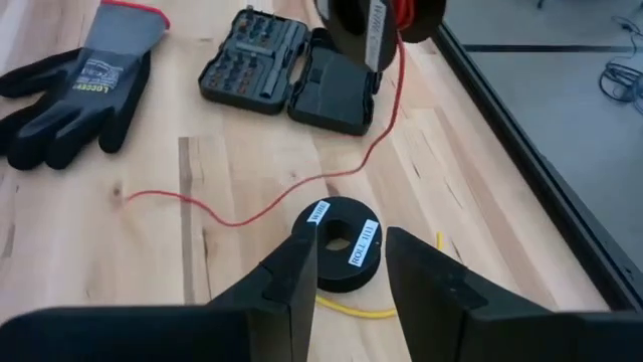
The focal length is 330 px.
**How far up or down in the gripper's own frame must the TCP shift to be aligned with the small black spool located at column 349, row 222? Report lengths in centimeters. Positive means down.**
6.0

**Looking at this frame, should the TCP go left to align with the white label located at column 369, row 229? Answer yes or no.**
no

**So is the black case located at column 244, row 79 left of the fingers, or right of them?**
left

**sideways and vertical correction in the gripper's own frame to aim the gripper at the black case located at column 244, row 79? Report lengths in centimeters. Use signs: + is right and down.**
-9.6, -3.6

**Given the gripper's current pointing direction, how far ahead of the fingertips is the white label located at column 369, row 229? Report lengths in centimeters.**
12.0

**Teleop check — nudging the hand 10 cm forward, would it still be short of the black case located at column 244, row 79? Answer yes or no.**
yes

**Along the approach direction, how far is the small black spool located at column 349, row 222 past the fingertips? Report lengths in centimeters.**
12.6

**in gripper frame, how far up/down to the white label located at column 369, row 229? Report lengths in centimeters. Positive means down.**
6.2

